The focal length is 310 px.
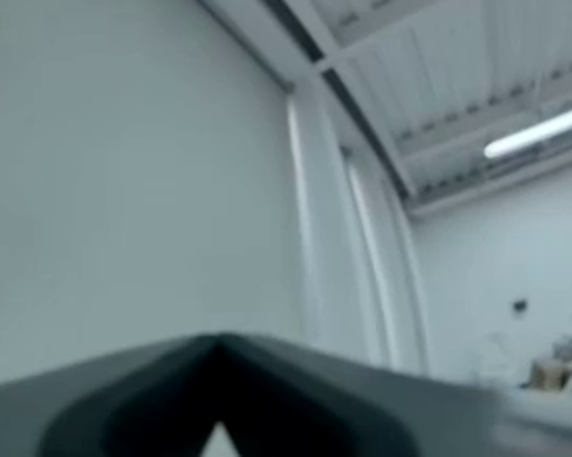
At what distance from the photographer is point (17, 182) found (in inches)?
15.01

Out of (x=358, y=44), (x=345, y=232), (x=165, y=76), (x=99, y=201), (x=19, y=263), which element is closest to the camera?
(x=19, y=263)

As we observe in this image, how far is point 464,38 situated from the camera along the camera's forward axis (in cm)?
196.3

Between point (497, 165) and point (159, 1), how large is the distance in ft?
14.090

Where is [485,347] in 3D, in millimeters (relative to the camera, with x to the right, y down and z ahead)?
(2437, 1467, 3646)

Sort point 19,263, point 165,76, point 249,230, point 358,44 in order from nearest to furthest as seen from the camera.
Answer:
point 19,263, point 165,76, point 249,230, point 358,44

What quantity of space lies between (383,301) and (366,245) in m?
0.401

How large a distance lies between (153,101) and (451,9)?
2064 mm

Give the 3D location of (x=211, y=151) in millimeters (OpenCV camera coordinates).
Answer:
(-225, -238, 930)

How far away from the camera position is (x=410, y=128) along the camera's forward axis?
295.7 centimetres

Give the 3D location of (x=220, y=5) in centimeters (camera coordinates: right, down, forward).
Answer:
(-26.2, -102.0, 119.5)

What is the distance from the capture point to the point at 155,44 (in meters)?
0.790

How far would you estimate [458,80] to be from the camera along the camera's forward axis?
93.81 inches

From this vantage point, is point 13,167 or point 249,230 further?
point 249,230

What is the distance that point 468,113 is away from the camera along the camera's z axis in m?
2.839

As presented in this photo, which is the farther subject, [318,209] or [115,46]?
[318,209]

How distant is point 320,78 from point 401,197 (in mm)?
2750

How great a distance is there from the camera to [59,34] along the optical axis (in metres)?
0.485

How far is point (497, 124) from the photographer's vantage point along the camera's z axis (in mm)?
2740

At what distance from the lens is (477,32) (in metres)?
1.914

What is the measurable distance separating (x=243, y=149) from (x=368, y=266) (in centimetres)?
141.3

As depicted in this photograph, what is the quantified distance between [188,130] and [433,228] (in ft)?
13.382

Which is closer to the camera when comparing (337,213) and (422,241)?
(337,213)
